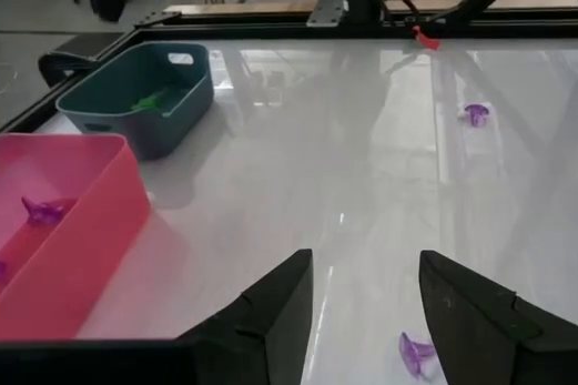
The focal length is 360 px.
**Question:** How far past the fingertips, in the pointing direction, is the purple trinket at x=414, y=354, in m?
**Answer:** 0.073 m

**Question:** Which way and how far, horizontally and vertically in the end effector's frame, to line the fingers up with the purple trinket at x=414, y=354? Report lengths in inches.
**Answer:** Right by 1.5 in, down by 4.0 in

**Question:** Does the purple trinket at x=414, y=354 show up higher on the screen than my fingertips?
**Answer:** No

